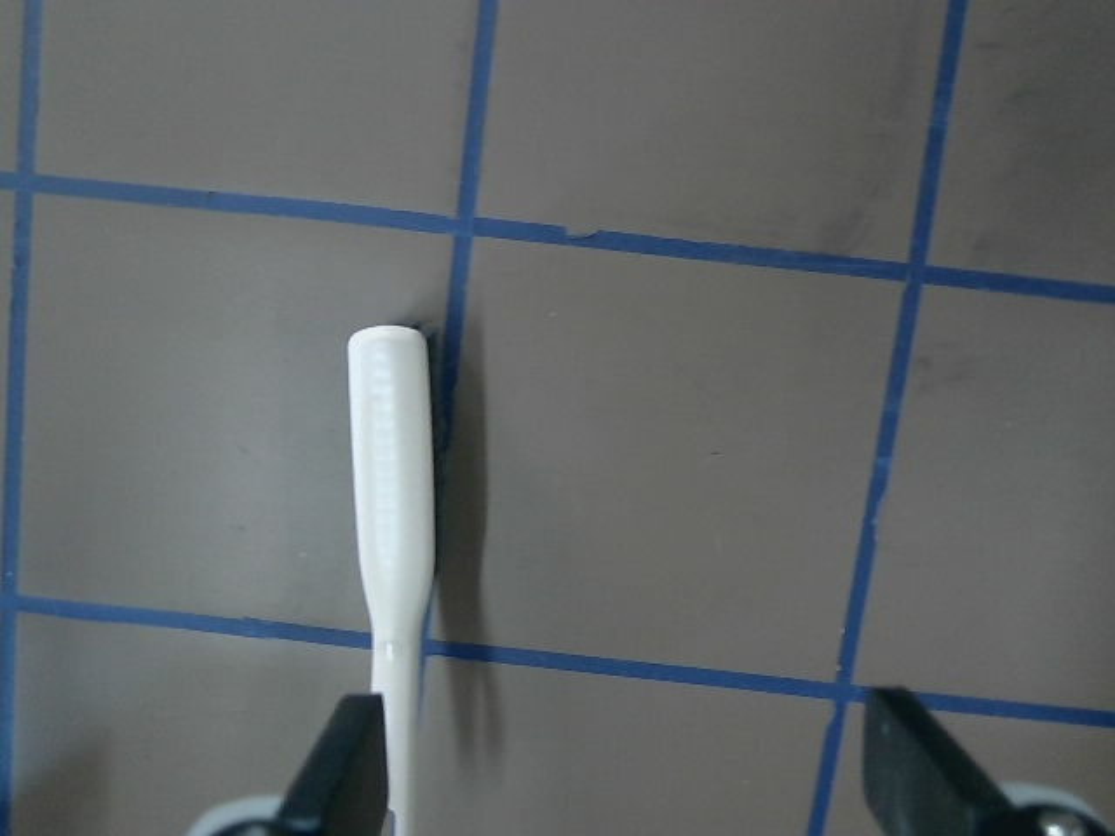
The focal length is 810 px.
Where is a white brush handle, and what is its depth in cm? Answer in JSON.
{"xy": [389, 366], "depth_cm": 39.0}
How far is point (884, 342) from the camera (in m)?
0.438
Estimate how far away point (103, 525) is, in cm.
45.8
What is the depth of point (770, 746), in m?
0.468
